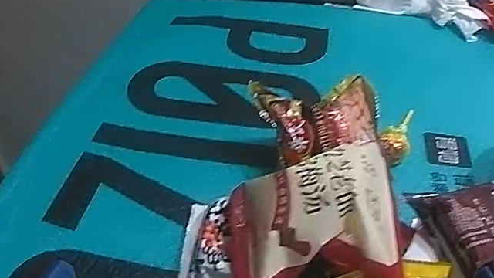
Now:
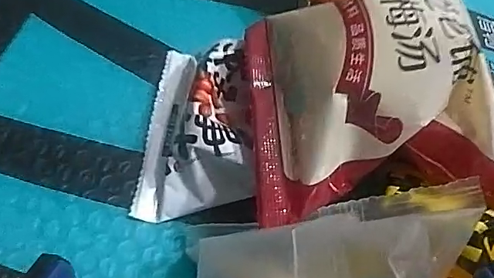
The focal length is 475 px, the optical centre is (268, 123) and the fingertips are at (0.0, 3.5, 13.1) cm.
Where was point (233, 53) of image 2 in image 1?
[225, 207]
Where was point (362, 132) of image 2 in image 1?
[290, 250]
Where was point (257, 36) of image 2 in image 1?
[237, 196]
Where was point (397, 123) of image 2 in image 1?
[307, 244]
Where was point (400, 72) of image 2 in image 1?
[306, 215]
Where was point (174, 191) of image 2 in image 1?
out of view
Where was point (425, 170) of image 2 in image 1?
[336, 268]
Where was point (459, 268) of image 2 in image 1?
out of view
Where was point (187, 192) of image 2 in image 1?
out of view
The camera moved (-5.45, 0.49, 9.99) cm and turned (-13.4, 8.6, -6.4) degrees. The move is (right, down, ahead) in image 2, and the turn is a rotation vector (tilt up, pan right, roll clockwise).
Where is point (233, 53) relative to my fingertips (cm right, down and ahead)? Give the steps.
In image 1: (225, 207)
Lens distortion: small
Without the rotation = (225, 207) rotated by (13.4, -8.6, 6.4) degrees = (149, 86)
Shift in x = 149 - 233 = -84 px
Pixels from centre = 149 - 268 = -119 px
Depth = (focal length * move right - pixels from centre * move ahead) / shift = (475 * (-5.45) - (-119) * 9.99) / (-84) = (-2588.75 - (-1188.81)) / (-84) = -1399.94 / (-84) = 16.7 cm
Right of the camera = (x - centre x) * depth / focal length = (233 - 268) * 16.7 / 475 = -1.2 cm
Down from the camera = (y - centre y) * depth / focal length = (53 - 123) * 16.7 / 475 = -2.5 cm
From the fingertips = (right, down, depth) - fingertips = (-1.2, -2.5, 16.7) - (0.0, 3.5, 13.1) = (-1.2, -6.0, 3.6) cm
Would the fingertips close on that exact spot? no
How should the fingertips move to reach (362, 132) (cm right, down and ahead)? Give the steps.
In image 1: (290, 250)
Lens distortion: small
Without the rotation = (290, 250) rotated by (13.4, -8.6, 6.4) degrees = (211, 134)
Shift in x = 211 - 362 = -151 px
Pixels from centre = 211 - 268 = -57 px
Depth = (focal length * move right - pixels from centre * move ahead) / shift = (475 * (-5.45) - (-57) * 9.99) / (-151) = (-2588.75 - (-569.43)) / (-151) = -2019.32 / (-151) = 13.4 cm
Right of the camera = (x - centre x) * depth / focal length = (362 - 268) * 13.4 / 475 = 2.7 cm
Down from the camera = (y - centre y) * depth / focal length = (132 - 123) * 13.4 / 475 = 0.3 cm
From the fingertips = (right, down, depth) - fingertips = (2.7, 0.3, 13.4) - (0.0, 3.5, 13.1) = (2.7, -3.2, 0.3) cm
Would the fingertips close on that exact spot? no
